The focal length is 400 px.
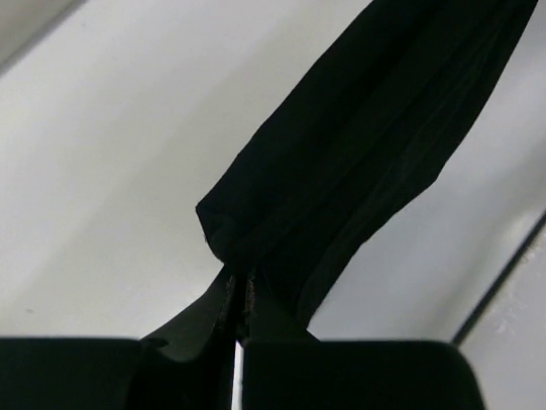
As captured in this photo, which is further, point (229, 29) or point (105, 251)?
point (229, 29)

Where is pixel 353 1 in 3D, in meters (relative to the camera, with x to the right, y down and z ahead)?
(0.121, -0.305, 0.610)

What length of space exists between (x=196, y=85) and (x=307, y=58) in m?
0.165

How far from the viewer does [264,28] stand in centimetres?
59.4

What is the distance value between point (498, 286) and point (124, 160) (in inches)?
20.07

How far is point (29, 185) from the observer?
52.1cm

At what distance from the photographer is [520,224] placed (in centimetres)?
52.1

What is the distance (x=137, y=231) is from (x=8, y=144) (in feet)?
0.745

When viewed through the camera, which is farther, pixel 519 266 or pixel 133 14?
pixel 133 14

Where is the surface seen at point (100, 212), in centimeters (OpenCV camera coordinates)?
(-22.7, 1.0, 51.3)

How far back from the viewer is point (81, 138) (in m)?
0.541

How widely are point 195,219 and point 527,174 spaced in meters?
0.446

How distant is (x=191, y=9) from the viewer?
0.602 meters

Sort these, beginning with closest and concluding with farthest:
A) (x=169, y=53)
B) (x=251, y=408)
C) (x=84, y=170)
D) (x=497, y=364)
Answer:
(x=251, y=408) → (x=497, y=364) → (x=84, y=170) → (x=169, y=53)

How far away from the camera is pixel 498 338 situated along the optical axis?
1.566ft

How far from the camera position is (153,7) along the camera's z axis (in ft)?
1.975

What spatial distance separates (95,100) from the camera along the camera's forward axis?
0.558 m

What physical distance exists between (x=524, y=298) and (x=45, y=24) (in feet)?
2.511

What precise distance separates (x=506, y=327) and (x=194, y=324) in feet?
1.681

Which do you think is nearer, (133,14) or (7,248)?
(7,248)

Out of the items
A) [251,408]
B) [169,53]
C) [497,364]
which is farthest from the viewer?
[169,53]

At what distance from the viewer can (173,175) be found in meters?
0.529

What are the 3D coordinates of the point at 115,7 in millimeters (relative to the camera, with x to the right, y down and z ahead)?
(-239, -299, 601)
